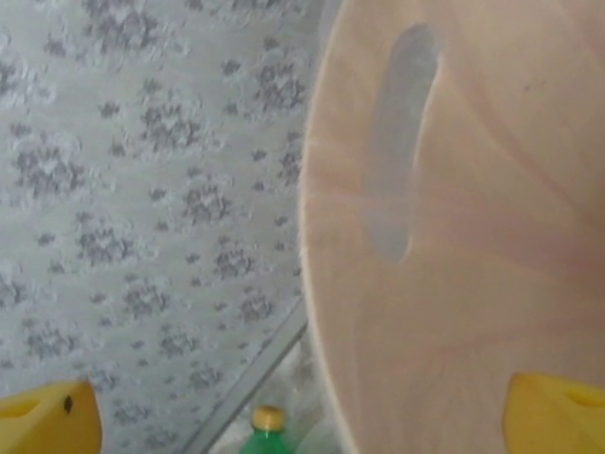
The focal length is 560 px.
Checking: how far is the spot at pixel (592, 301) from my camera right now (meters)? 0.295 m
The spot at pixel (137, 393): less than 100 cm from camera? Yes
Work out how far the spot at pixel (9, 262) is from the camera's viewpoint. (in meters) 0.407 m
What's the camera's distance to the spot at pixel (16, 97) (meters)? 0.326 m
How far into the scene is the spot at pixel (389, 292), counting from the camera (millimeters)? 191 mm
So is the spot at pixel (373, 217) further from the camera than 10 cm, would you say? Yes
